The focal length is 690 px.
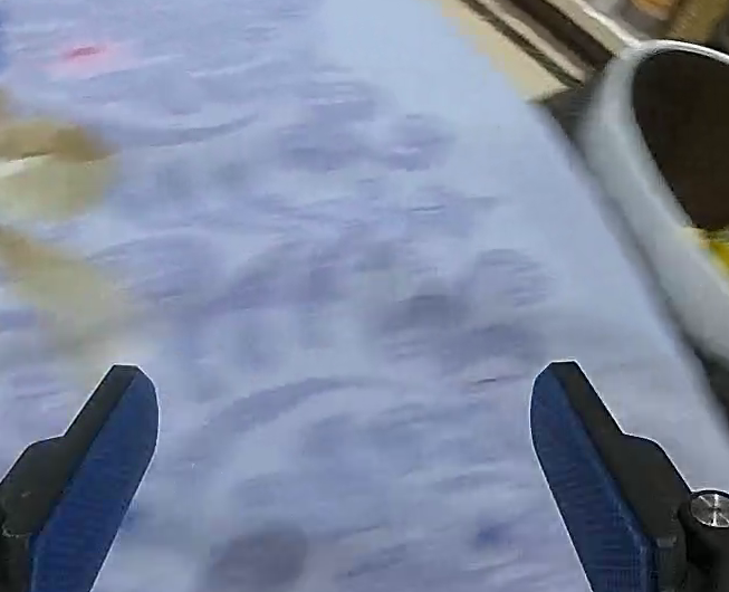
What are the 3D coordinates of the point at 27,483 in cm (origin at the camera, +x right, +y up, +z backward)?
(-4.3, -2.5, -7.9)

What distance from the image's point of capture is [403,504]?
16.4 centimetres

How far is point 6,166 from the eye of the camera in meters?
0.174

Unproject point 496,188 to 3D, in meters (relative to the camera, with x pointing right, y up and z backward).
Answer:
(0.044, 0.035, -0.224)

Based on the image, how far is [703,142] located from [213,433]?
306mm

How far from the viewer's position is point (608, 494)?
8.5 centimetres

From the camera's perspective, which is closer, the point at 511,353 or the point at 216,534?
the point at 216,534

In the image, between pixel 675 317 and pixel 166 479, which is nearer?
pixel 166 479

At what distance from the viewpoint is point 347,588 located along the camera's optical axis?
0.149 m

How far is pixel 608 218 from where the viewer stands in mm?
230

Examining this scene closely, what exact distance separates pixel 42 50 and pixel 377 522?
7.21 inches

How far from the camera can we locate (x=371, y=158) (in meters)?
0.217

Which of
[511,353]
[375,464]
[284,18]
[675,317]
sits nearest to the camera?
[375,464]

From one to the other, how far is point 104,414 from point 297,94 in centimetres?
15.6

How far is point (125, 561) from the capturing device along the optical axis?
0.136m

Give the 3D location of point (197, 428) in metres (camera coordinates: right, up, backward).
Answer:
(-0.039, -0.032, -0.158)

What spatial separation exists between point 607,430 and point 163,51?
0.640 feet

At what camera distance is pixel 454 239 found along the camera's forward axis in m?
0.209

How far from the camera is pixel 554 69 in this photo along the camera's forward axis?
1.172m

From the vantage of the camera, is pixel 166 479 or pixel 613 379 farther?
pixel 613 379

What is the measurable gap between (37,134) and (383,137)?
111mm

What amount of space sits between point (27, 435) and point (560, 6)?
1256 millimetres

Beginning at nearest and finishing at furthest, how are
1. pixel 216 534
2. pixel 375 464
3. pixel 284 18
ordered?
pixel 216 534
pixel 375 464
pixel 284 18
